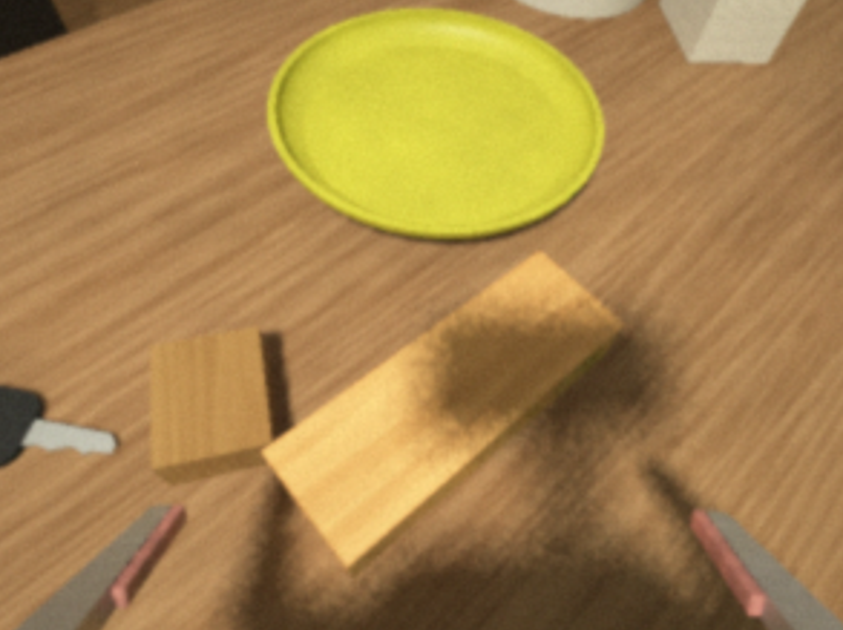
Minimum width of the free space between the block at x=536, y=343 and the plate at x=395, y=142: 0.8in
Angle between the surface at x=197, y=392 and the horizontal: 0 deg
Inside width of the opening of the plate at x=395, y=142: 5.8in
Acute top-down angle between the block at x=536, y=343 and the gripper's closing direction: 42 deg
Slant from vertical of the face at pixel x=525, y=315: 90 deg
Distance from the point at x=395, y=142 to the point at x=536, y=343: 5.0in
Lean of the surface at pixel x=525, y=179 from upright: 90 deg
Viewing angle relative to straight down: 32 deg
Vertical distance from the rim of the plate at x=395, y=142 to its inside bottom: 0.5in
